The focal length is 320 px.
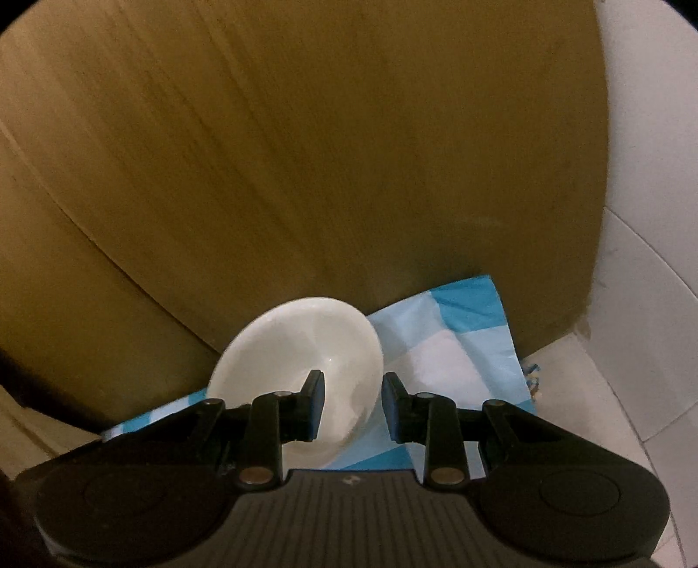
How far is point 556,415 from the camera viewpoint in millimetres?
370

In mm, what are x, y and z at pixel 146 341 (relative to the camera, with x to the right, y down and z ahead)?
(-160, 30, 218)

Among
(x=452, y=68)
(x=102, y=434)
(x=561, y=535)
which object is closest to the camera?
(x=561, y=535)

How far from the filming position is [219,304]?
8.22 inches

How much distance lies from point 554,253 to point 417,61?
0.693ft

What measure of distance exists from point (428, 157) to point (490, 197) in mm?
59

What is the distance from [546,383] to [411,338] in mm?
317

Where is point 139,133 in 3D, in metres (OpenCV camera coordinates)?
(-0.107, -0.086, 0.123)

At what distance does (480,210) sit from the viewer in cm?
20.6

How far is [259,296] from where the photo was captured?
0.213 m

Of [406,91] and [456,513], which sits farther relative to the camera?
[406,91]

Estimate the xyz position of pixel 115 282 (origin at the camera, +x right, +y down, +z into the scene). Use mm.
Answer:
(-159, -14, 179)

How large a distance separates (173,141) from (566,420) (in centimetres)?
50.9

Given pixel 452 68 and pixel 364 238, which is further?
pixel 364 238

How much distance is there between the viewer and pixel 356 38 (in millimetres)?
119

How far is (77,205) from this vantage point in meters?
0.133

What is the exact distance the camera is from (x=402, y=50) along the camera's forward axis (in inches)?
5.01

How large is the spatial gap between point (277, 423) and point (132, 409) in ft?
0.955

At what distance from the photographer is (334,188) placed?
6.84 inches

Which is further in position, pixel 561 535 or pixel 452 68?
pixel 452 68

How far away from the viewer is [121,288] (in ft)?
0.601

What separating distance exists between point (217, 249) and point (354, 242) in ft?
0.278

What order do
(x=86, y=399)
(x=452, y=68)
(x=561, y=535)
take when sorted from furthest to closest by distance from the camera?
(x=86, y=399), (x=452, y=68), (x=561, y=535)
